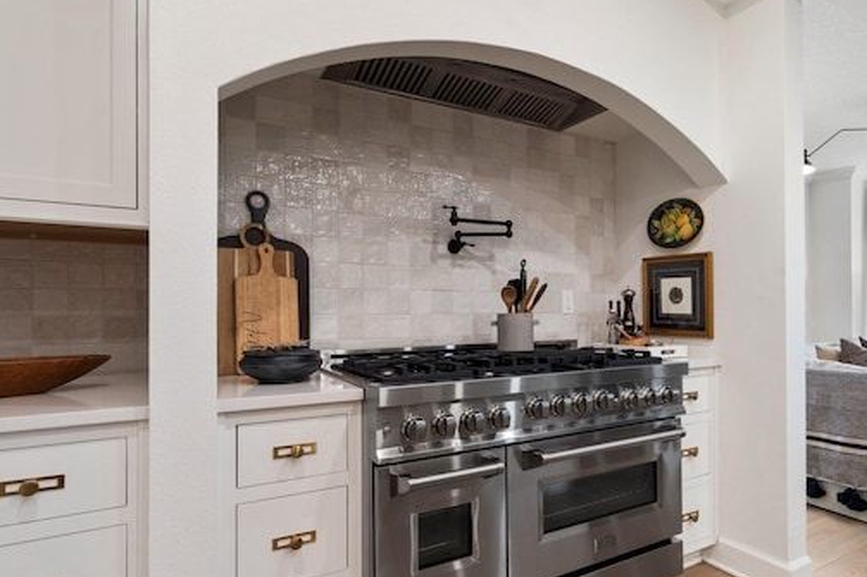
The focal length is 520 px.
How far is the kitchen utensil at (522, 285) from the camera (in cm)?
243.6
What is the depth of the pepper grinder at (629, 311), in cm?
267.0
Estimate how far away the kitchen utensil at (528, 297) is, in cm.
226.2
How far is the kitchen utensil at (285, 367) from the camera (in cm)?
152.7
